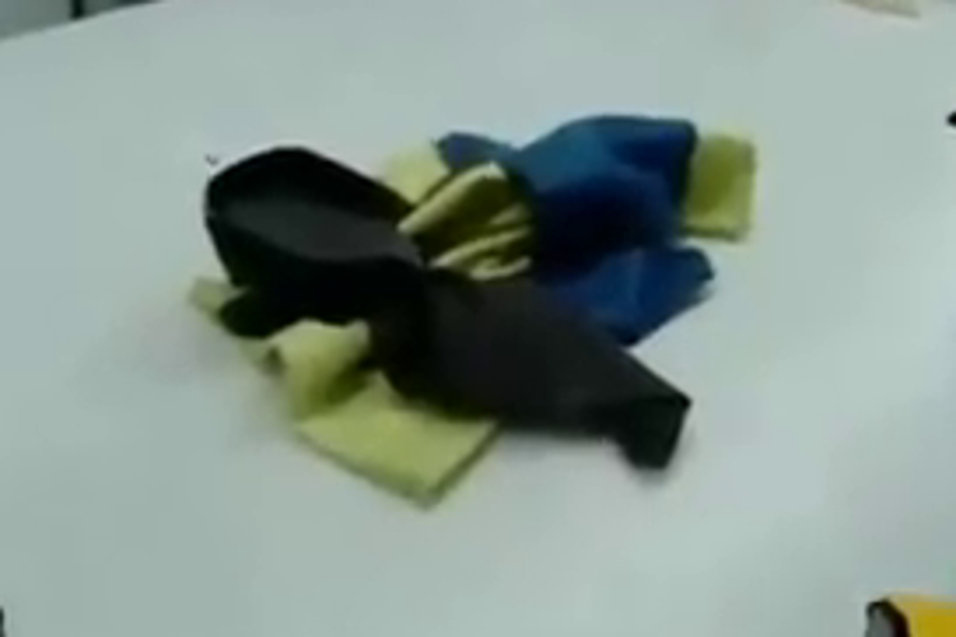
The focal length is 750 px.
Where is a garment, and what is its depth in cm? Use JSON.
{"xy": [439, 299], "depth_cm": 34.4}
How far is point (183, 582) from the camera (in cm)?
23.9
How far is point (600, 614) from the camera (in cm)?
23.5
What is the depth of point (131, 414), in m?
0.308
